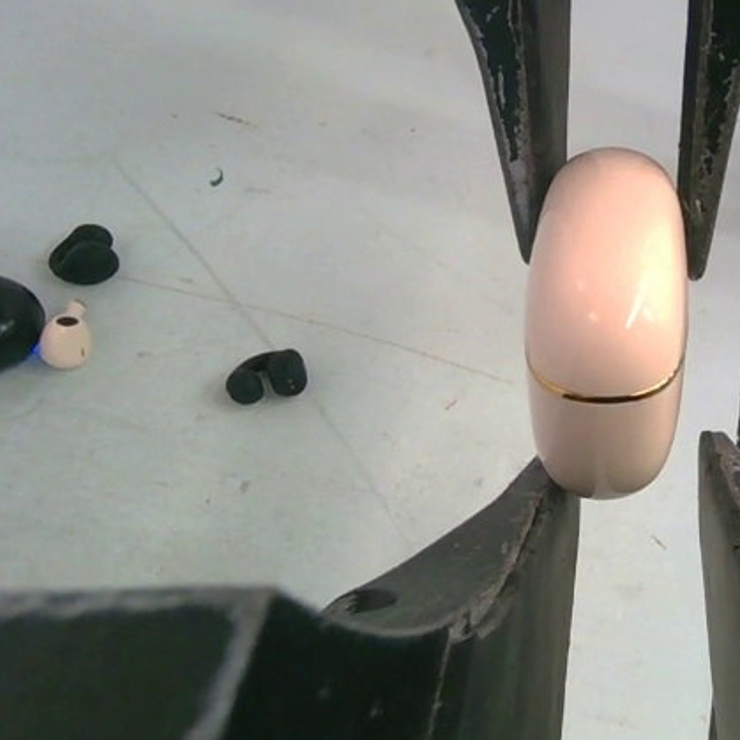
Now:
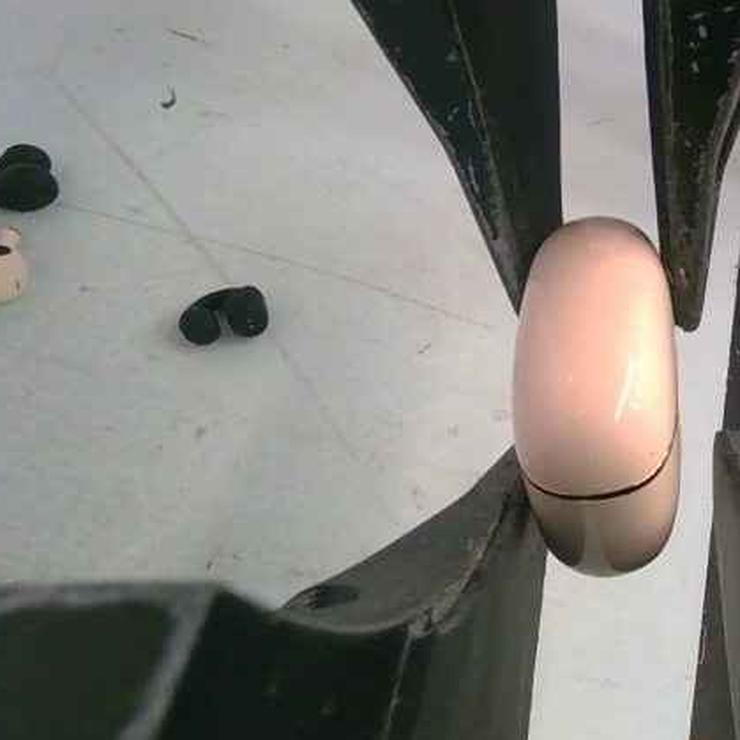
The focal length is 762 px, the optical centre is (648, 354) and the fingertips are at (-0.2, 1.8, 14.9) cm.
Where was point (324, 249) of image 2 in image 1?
[357, 313]
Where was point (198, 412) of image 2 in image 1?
[243, 467]
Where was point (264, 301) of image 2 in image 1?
[303, 362]
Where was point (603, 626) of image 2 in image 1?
[621, 667]
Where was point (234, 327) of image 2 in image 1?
[276, 387]
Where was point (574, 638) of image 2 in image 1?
[594, 679]
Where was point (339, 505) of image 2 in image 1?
[373, 554]
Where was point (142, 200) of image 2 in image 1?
[192, 271]
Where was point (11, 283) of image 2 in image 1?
[77, 351]
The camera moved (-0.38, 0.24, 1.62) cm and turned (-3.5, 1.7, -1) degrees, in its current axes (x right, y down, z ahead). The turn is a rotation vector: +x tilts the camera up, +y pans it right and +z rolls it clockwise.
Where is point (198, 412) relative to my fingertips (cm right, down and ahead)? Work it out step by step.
In image 1: (243, 467)
Lens distortion: small
Without the rotation = (243, 467) rotated by (3.5, -1.7, 1) degrees = (215, 414)
Shift in x = 215 - 198 = 17 px
Pixels from centre = 215 - 648 = -433 px
Depth = (focal length * move right - pixels from centre * move ahead) / shift = (762 * (-0.38) - (-433) * 1.62) / 17 = (-289.56 - (-701.46)) / 17 = 411.9 / 17 = 24.2 cm
Right of the camera = (x - centre x) * depth / focal length = (198 - 648) * 24.2 / 762 = -14.3 cm
Down from the camera = (y - centre y) * depth / focal length = (412 - 354) * 24.2 / 762 = 1.8 cm
Offset = (right, down, depth) - fingertips = (-14.3, 1.8, 24.2) - (-0.2, 1.8, 14.9) = (-14.1, 0.0, 9.3) cm
Between the fingers? no
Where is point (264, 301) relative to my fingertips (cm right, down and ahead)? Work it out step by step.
In image 1: (303, 362)
Lens distortion: small, but the shift is too small to rely on once the turn is undone
Depth ≈ 25.6 cm
Right of the camera = (x - centre x) * depth / focal length = (264 - 648) * 25.6 / 762 = -12.9 cm
Down from the camera = (y - centre y) * depth / focal length = (301 - 354) * 25.6 / 762 = -1.8 cm
Offset = (right, down, depth) - fingertips = (-12.9, -1.8, 25.6) - (-0.2, 1.8, 14.9) = (-12.7, -3.6, 10.7) cm
Between the fingers? no
